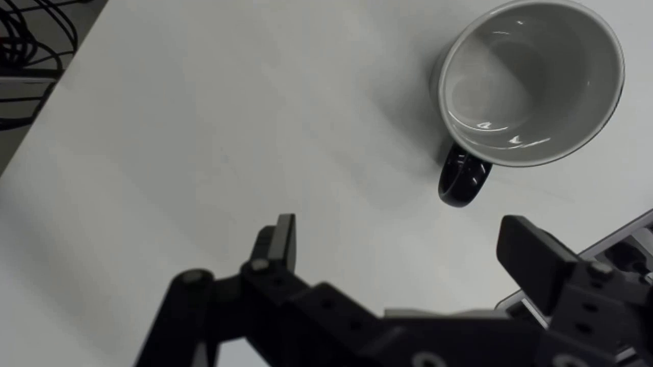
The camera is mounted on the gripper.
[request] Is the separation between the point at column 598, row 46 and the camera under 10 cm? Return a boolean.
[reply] false
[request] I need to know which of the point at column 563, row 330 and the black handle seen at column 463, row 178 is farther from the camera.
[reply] black handle seen at column 463, row 178
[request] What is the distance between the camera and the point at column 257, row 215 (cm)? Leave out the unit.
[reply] 36
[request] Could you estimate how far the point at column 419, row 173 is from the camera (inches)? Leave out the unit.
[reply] 12
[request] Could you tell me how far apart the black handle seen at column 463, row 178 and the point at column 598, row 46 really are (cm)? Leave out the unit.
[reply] 10
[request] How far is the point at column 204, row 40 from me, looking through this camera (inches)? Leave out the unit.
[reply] 13
